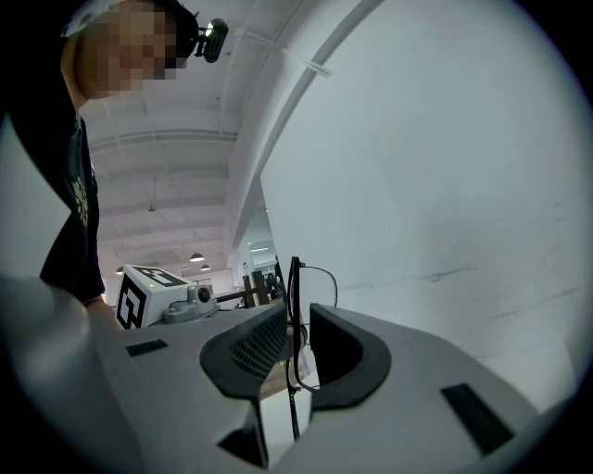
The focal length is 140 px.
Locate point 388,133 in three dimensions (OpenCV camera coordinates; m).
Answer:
(0.290, -0.327, 0.344)

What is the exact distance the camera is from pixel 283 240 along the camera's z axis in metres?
1.024

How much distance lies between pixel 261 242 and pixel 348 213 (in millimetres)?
4367

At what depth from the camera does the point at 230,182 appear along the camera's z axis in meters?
2.785

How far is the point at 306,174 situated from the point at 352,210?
35.3 centimetres

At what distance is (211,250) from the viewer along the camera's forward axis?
5083 mm

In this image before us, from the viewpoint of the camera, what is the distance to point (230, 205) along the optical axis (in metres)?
3.116

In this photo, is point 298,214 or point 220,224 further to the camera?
point 220,224

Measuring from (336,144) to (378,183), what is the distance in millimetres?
263

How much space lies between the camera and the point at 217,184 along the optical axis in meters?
3.362

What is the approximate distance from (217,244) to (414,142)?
6.178m

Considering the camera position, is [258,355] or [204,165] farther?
[204,165]

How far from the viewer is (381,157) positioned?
385 mm

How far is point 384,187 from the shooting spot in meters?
0.399

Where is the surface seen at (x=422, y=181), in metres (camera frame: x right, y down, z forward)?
(0.345, -0.148, 0.297)

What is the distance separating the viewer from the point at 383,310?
0.433 meters

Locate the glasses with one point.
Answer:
[295,289]
